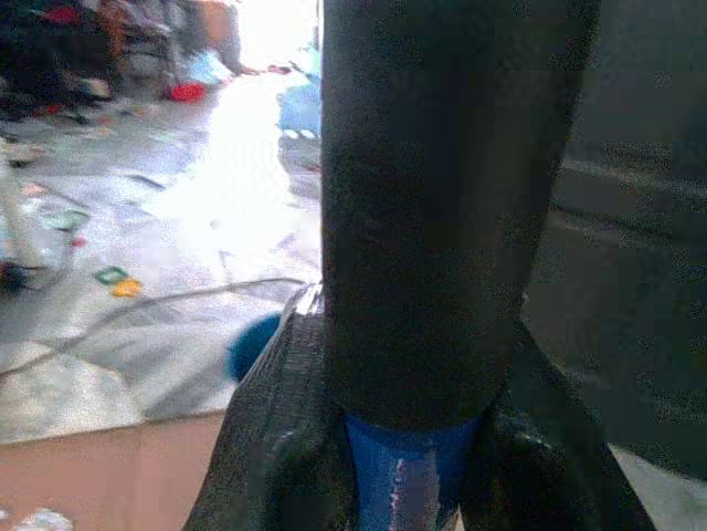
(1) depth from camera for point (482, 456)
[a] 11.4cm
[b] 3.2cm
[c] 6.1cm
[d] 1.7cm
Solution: [c] 6.1cm
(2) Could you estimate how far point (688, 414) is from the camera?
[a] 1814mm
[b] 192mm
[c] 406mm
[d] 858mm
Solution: [d] 858mm
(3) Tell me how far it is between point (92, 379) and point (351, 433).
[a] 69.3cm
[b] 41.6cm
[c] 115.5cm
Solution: [c] 115.5cm
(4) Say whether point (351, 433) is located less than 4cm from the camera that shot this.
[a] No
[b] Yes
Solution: [a] No
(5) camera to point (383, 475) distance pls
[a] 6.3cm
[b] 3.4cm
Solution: [a] 6.3cm
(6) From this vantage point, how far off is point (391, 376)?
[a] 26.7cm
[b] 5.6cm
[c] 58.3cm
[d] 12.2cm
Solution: [b] 5.6cm
